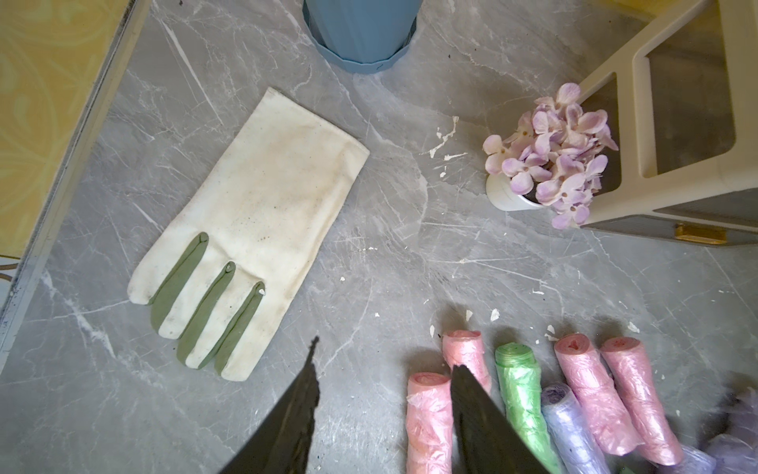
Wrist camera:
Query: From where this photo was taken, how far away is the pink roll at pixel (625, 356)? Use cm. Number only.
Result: 26.3
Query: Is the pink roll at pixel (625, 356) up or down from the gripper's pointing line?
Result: down
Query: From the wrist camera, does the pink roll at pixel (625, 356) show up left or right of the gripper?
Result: right
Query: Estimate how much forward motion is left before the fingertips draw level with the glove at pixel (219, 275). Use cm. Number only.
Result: 14.6
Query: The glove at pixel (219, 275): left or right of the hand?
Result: left
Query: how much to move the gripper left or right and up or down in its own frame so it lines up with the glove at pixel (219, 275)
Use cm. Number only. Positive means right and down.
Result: [-15.4, 6.2]
